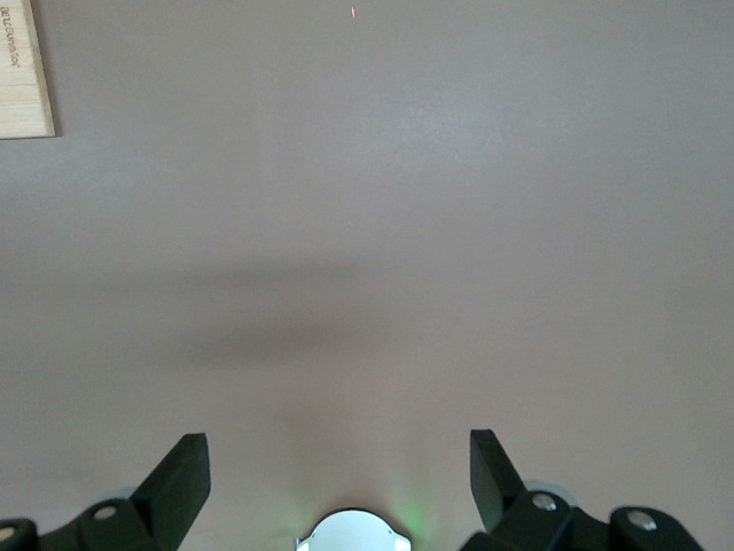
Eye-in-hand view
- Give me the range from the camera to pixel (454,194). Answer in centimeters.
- 62.0 centimeters
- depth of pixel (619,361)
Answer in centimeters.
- 66.4 centimeters
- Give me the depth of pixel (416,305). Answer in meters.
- 0.652 meters
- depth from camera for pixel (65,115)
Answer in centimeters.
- 60.7 centimeters
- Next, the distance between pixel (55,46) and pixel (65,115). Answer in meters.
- 0.087 meters
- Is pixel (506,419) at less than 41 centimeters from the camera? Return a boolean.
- false
